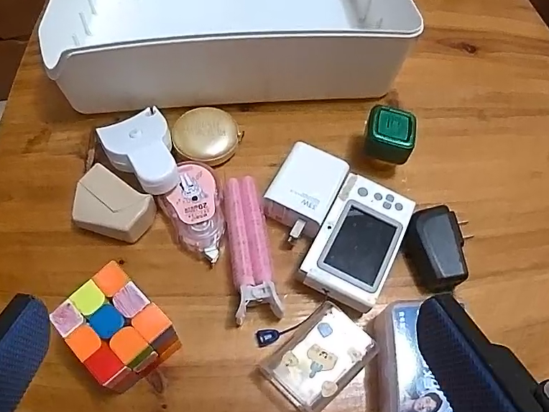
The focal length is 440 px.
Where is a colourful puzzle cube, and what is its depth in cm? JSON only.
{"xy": [110, 325], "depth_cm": 22.9}
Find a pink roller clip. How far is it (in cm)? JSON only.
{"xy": [246, 218], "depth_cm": 29.9}
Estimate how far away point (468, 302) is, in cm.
27.6
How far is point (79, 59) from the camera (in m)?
0.309
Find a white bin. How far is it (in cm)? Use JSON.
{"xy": [205, 3], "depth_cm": 45.4}
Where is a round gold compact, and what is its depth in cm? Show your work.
Position in the image: (205, 134)
Opposite edges: (172, 125), (237, 143)
Span in the image = √((237 − 172)² + (143 − 125)²) = 67 px
Physical span ≈ 5.4 cm
Distance = focal length × physical span / span in the image = 440 × 5.4 / 67 = 35.5 cm
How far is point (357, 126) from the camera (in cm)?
36.2
